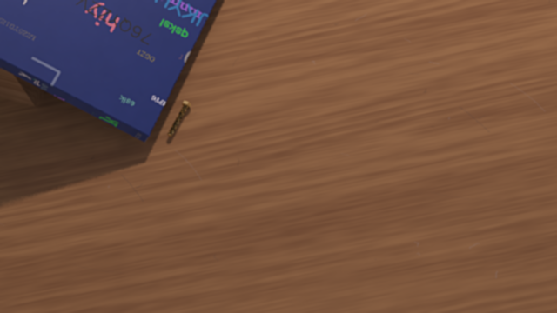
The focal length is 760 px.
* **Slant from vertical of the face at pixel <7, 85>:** 0°
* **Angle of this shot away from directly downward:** 30°
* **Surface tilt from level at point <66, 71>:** 30°
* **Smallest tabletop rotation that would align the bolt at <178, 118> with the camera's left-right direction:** 67°
